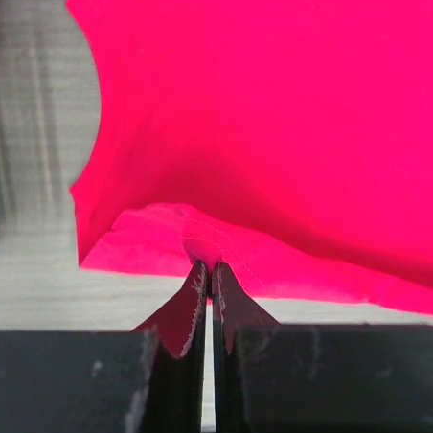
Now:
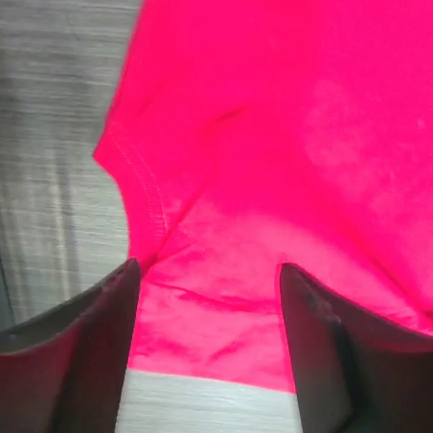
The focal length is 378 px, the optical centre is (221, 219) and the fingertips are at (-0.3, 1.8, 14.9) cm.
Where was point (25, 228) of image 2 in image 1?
[6, 95]
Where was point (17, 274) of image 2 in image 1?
out of view
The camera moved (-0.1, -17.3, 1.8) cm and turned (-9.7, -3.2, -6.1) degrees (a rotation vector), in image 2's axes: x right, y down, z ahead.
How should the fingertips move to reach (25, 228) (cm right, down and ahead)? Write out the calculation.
Match in image 1: (6, 95)
Lens distortion: small
Corrected for the turn = (6, 95) rotated by (9.7, 3.2, 6.1) degrees = (36, 1)
Disparity in y = 1 − 228 = -227 px
Pixels from centre = 1 − 219 = -218 px
Depth = (focal length × move down − pixels from centre × move ahead) / disparity = (378 × (-17.3) − (-218) × 1.8) / (-227) = (-6539.4 − (-392.4)) / (-227) = -6147 / (-227) = 27.1 cm
Right of the camera ≈ -14.2 cm
Down from the camera ≈ 0.6 cm
From the fingertips = (right, down, depth) − fingertips = (-14.2, 0.6, 27.1) − (-0.3, 1.8, 14.9) = (-13.9, -1.2, 12.2) cm
Between the fingers? no
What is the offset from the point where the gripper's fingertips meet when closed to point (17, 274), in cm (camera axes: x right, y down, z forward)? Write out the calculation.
Match in image 1: out of view, so can't triangulate
Depth by eye ≈ 28.9 cm
Right of the camera ≈ -15.8 cm
Down from the camera ≈ 4.3 cm
From the fingertips = (right, down, depth) − fingertips = (-15.8, 4.3, 28.9) − (-0.3, 1.8, 14.9) = (-15.5, 2.5, 14.0) cm
Between the fingers? no
